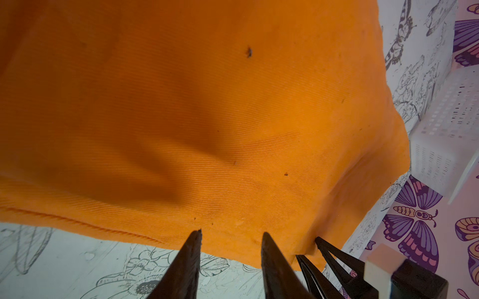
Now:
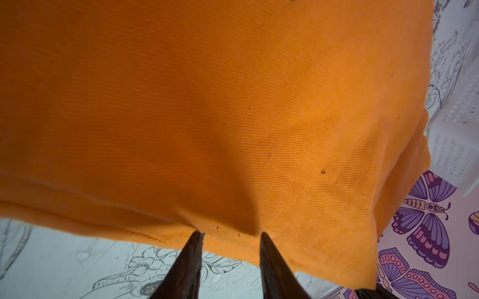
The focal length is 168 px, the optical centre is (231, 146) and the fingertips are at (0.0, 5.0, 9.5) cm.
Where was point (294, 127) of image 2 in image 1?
[259, 141]
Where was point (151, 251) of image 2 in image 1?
[146, 253]
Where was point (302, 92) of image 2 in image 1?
[263, 116]
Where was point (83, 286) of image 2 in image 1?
[88, 283]
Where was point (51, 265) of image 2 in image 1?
[64, 264]
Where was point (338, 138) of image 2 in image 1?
[299, 148]
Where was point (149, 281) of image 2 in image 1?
[144, 281]
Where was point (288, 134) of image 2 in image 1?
[254, 146]
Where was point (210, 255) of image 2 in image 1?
[202, 256]
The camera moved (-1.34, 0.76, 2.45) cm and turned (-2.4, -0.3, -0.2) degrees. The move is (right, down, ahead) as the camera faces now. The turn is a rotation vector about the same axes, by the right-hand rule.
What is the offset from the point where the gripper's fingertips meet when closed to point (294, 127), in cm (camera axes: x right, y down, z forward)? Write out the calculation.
Same point in image 1: (259, 141)
Lens distortion: small
With the camera's turn undone = (259, 141) rotated by (2.4, 0.3, 0.2) degrees = (260, 134)
Parallax in x = 260 - 294 = -34 px
Pixels from centre = 260 - 231 = 29 px
Depth = (focal length * move right - pixels from centre * move ahead) / parallax = (168 * (-1.34) - 29 * 2.45) / (-34) = (-225.12 - 71.05) / (-34) = -296.17 / (-34) = 8.7 cm
Right of the camera = (x - centre x) * depth / focal length = (294 - 231) * 8.7 / 168 = 3.3 cm
Down from the camera = (y - centre y) * depth / focal length = (127 - 146) * 8.7 / 168 = -1.0 cm
Offset = (right, down, depth) - fingertips = (3.3, -1.0, 8.7) - (0.0, 5.0, 9.5) = (3.3, -6.0, -0.8) cm
Between the fingers? no
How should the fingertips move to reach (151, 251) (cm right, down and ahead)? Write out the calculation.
Same point in image 1: (146, 253)
Lens distortion: small
With the camera's turn undone = (146, 253) rotated by (2.4, 0.3, 0.2) degrees = (149, 243)
Parallax in y = 243 - 251 = -8 px, too small to triangulate
Depth by eye ~ 11.9 cm
Right of the camera ~ -5.7 cm
Down from the camera ~ 7.0 cm
Offset = (right, down, depth) - fingertips = (-5.7, 7.0, 11.9) - (0.0, 5.0, 9.5) = (-5.7, 2.0, 2.4) cm
Between the fingers? no
